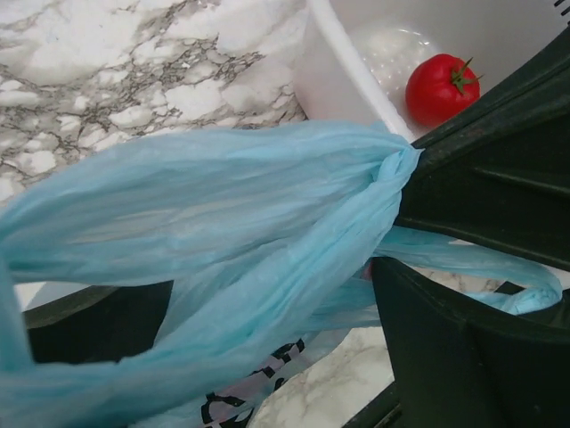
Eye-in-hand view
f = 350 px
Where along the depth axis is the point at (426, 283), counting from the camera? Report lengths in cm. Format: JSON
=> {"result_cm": 10.7}
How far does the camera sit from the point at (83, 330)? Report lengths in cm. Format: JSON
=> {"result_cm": 8.4}
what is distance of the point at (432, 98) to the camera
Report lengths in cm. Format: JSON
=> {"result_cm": 38.4}
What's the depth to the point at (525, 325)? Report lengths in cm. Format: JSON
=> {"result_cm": 7.7}
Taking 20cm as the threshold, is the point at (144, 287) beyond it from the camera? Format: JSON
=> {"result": false}
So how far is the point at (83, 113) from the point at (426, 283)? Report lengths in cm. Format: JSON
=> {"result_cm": 35.5}
